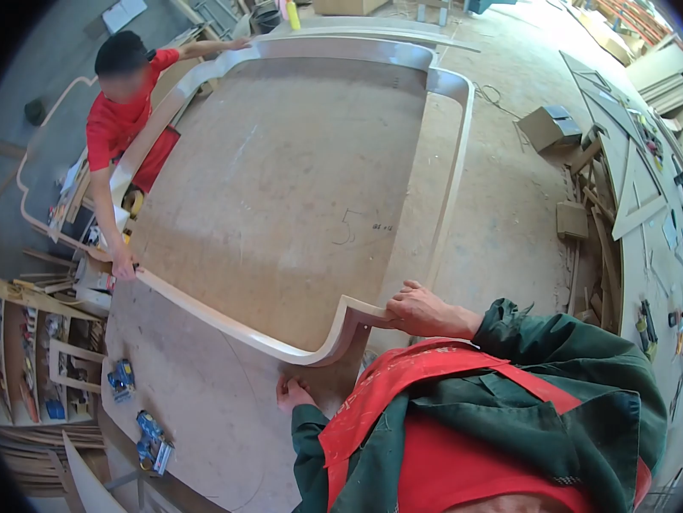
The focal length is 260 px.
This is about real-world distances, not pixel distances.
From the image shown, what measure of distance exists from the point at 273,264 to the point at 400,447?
57.6 cm

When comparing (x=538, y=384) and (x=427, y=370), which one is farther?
(x=427, y=370)

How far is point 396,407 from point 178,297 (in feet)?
1.96

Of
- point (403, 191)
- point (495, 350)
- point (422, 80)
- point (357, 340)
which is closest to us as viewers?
point (495, 350)

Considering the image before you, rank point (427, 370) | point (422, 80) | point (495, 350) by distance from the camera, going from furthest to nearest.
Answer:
1. point (422, 80)
2. point (495, 350)
3. point (427, 370)

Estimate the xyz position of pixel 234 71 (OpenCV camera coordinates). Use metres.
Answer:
(-0.577, -0.971, 1.046)

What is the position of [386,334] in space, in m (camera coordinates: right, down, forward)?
(0.221, 0.389, 1.256)

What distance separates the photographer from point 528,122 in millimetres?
1628

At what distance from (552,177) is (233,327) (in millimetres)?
2289

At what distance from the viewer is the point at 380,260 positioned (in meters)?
0.67

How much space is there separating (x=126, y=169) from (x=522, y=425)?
1449mm

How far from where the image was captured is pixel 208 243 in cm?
74.3

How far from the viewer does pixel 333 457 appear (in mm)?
256

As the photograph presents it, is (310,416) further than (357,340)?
No

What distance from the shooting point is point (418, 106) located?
0.81m

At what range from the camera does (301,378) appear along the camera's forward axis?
1.966 feet

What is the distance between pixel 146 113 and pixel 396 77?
107.1 centimetres

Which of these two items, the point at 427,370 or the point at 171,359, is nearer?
the point at 427,370

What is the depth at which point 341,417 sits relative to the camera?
1.142ft

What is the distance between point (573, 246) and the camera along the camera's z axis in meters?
1.31

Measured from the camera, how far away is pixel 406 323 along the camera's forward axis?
1.516ft

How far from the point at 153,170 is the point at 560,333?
1498 mm

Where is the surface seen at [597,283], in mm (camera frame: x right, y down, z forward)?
(1796, 163, 1173)
